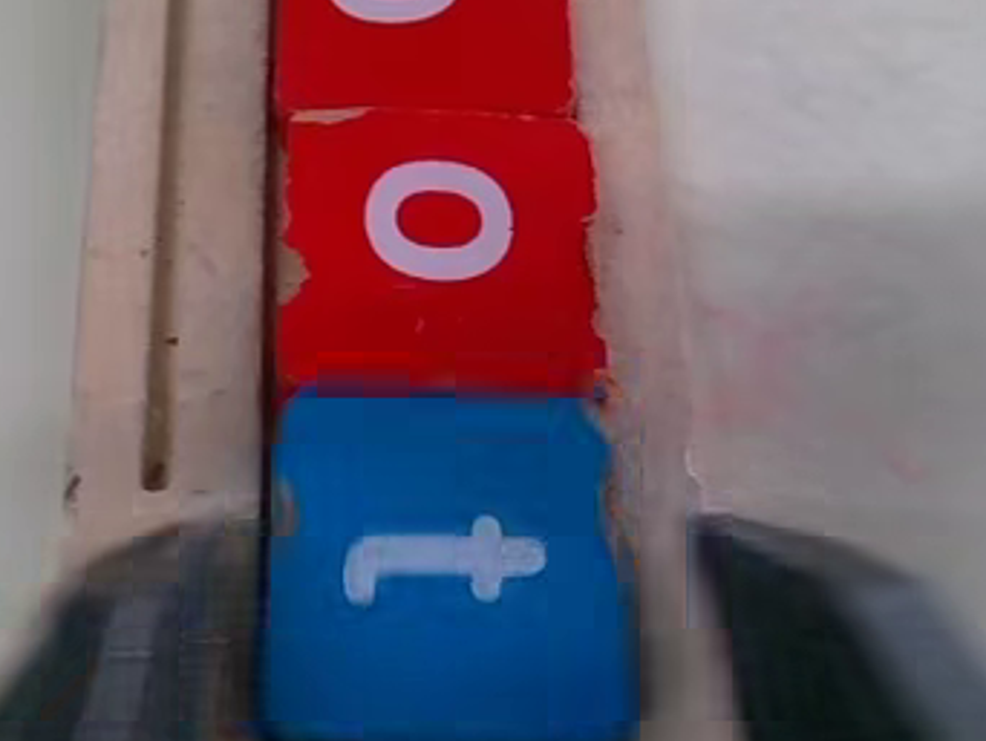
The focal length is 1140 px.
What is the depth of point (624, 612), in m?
0.095
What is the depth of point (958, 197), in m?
0.125
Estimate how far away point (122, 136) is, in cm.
11.3
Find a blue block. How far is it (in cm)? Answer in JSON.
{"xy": [451, 604], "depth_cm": 9.4}
